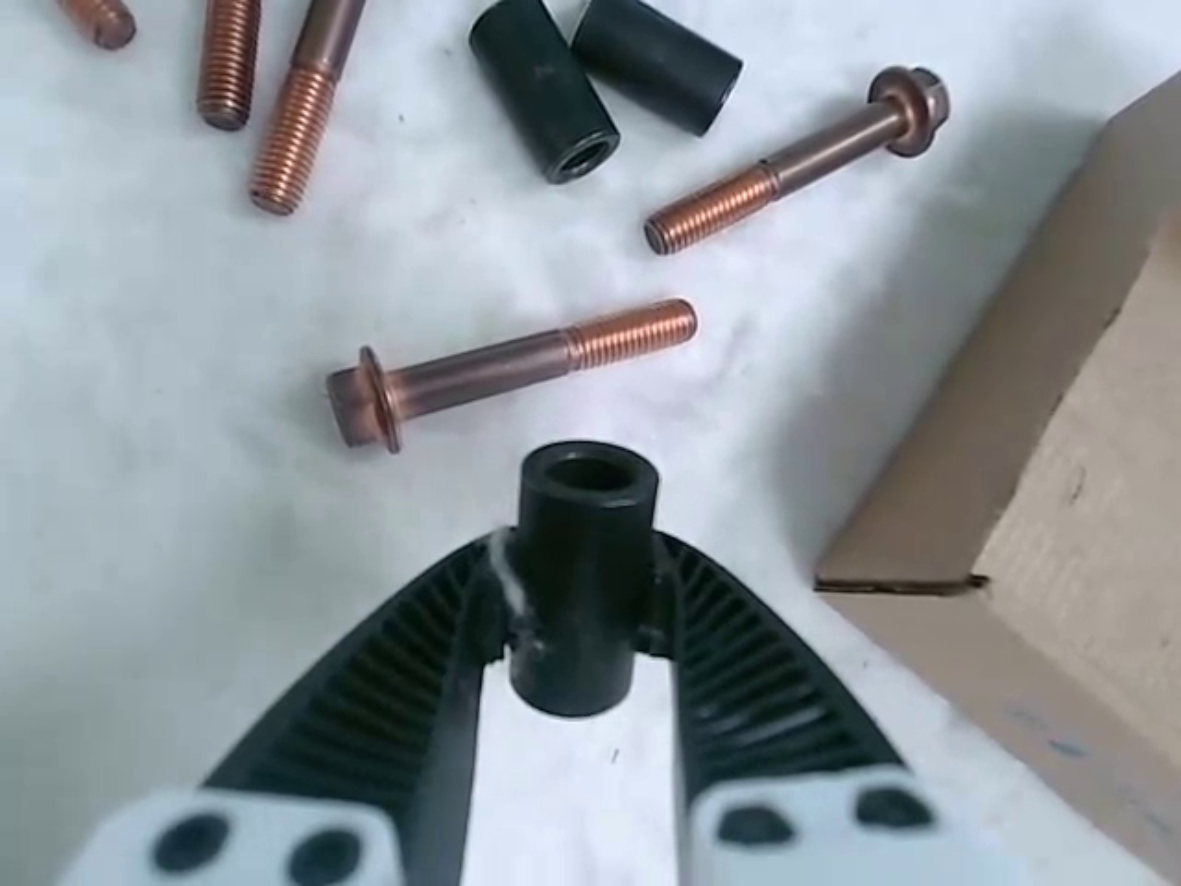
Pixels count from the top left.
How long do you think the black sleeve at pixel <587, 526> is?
41 mm.
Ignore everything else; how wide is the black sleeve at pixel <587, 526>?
23 mm.
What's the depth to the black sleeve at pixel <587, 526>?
109 mm.
